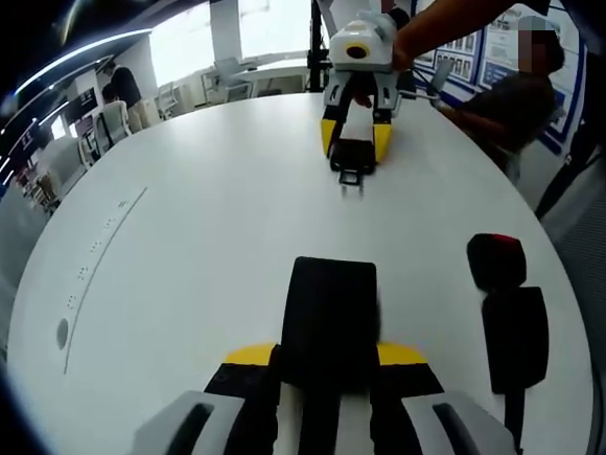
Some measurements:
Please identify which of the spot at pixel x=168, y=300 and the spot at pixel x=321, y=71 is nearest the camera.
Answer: The spot at pixel x=168, y=300
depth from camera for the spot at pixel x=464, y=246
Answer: 156 mm
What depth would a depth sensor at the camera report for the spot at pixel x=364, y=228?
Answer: 181 mm
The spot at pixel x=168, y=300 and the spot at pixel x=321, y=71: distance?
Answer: 926 mm
